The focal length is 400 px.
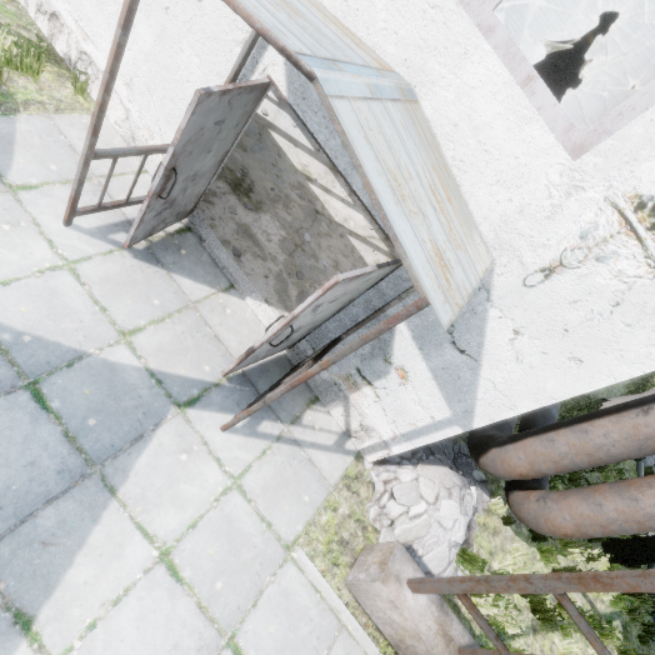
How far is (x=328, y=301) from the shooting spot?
13.1 feet

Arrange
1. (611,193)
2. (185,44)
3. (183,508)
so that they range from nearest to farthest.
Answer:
(611,193), (183,508), (185,44)

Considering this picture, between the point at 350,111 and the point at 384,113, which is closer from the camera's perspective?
the point at 350,111

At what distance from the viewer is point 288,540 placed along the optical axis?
14.4 feet

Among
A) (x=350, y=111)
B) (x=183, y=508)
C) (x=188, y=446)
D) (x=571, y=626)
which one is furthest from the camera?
(x=571, y=626)

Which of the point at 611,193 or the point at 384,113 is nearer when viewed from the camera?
the point at 384,113

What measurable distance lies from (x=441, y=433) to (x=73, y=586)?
3978 millimetres

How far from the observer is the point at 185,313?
4941 millimetres

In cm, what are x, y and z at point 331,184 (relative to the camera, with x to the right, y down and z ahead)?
(7, -302, 867)

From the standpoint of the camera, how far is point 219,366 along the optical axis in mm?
4887

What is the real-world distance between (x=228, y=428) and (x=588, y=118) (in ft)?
65.9

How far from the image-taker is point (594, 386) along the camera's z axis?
3.81 meters

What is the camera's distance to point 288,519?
4519 mm

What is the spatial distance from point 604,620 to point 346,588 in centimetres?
661

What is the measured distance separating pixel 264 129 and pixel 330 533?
23.7 ft

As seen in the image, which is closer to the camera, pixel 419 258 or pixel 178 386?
pixel 419 258

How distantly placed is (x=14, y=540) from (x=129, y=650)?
129 cm

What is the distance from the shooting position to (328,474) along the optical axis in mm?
5184

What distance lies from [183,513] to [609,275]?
4.40 metres

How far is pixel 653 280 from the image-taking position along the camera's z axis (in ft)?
10.8

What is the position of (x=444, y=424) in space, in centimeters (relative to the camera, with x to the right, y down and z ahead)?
(139, 117, 481)

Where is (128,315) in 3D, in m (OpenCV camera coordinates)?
(-2.26, -0.13, 4.44)

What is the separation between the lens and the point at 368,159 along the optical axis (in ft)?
8.20
